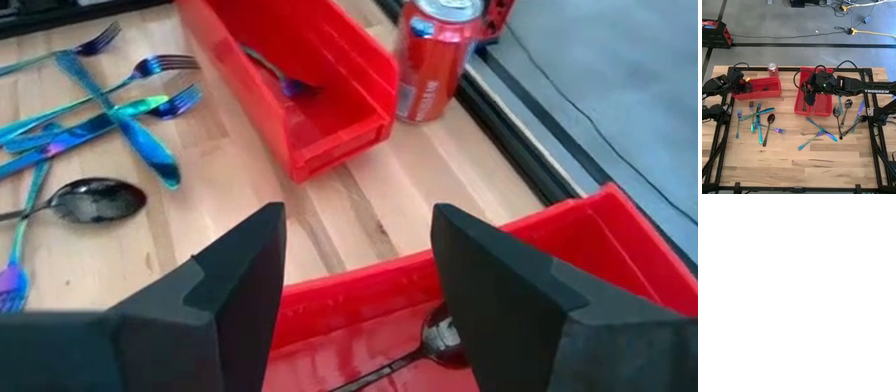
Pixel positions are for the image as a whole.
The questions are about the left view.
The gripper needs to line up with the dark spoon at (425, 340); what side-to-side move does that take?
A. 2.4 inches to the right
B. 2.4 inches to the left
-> A
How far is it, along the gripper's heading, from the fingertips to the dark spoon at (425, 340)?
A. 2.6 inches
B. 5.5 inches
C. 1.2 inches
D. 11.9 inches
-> B
